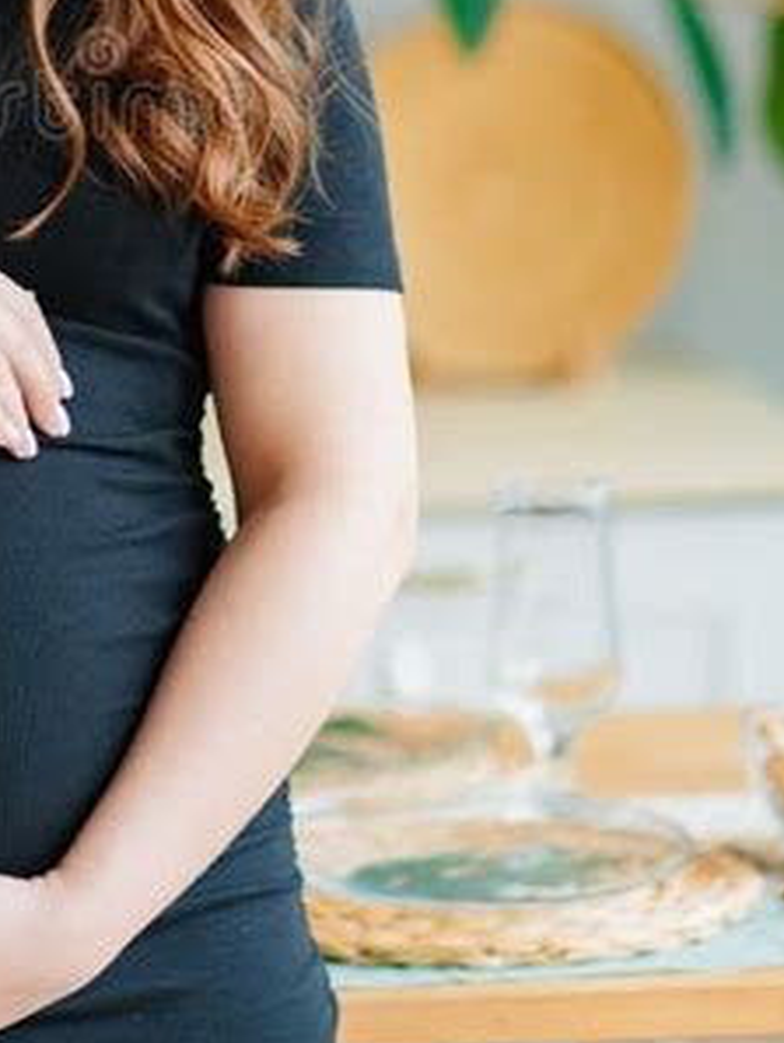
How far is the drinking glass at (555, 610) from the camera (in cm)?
202.9
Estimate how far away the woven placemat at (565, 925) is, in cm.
191.2
